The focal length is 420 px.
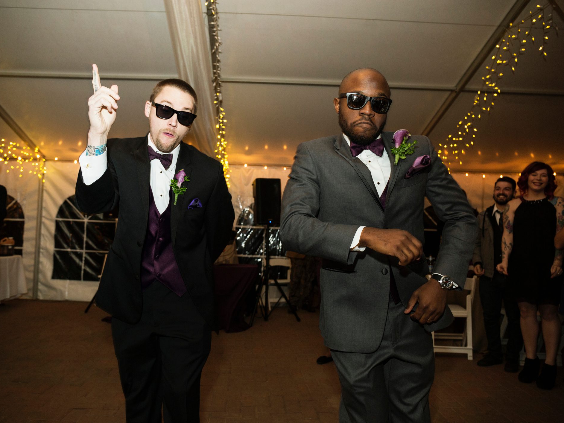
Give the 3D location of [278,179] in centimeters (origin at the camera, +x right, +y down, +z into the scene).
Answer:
(-7, -53, 697)

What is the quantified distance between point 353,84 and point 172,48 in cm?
429

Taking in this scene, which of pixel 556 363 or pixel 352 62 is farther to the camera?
pixel 352 62

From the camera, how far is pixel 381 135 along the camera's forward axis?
6.08 feet

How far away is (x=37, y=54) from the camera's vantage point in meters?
5.48

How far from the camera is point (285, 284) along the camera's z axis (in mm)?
8293

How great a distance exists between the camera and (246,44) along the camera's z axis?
5.39 m

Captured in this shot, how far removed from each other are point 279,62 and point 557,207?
144 inches

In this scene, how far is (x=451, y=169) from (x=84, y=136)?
21.9 ft

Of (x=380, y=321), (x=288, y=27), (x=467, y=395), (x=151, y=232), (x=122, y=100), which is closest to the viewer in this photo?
(x=380, y=321)

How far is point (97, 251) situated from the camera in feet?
26.4

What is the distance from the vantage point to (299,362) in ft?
15.3

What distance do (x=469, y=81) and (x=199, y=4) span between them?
3.75 metres

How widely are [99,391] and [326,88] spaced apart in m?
4.72

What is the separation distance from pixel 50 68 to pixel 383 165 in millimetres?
5569

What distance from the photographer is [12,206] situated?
789 centimetres

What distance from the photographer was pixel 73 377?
3.93 metres

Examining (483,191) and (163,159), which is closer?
(163,159)

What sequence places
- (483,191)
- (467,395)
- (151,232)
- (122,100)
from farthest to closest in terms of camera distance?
(483,191) → (122,100) → (467,395) → (151,232)

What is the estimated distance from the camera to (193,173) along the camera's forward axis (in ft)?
6.83

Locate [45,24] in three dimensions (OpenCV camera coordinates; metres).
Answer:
(-2.85, -2.25, 5.05)

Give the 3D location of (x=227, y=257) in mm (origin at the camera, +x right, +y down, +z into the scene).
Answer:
(-975, 811, 7529)

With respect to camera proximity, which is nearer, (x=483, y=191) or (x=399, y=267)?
(x=399, y=267)
